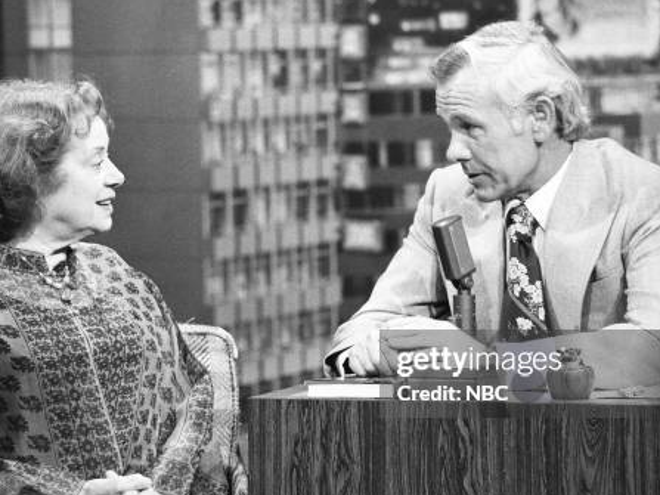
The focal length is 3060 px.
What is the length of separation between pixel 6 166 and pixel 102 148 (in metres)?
0.28

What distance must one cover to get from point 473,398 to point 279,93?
6916 millimetres

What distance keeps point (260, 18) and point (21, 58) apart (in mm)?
978

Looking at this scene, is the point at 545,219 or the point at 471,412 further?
the point at 545,219

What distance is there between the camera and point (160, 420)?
251 inches

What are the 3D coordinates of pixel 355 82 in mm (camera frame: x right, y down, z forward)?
(96, -633, 11718)

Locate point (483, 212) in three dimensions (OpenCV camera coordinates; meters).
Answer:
(0.32, -0.07, 6.30)

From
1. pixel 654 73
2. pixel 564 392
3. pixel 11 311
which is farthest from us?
pixel 654 73

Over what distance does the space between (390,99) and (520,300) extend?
551 centimetres

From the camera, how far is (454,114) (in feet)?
19.9

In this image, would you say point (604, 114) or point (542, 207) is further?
point (604, 114)

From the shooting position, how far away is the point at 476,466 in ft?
16.6

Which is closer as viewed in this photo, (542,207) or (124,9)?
(542,207)

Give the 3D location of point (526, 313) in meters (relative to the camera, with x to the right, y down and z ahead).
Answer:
(0.39, 0.13, 6.03)

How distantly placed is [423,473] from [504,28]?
1.33 m

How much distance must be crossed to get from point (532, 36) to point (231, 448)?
1.15 m

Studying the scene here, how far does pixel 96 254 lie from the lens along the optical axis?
21.5 feet

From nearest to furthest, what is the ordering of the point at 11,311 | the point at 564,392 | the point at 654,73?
the point at 564,392 → the point at 11,311 → the point at 654,73

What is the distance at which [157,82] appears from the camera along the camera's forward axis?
11.7 meters

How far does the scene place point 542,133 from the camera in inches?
240

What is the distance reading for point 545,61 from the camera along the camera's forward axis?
20.0ft

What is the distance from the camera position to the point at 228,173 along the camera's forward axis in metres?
11.8

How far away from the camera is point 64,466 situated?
6.06 meters
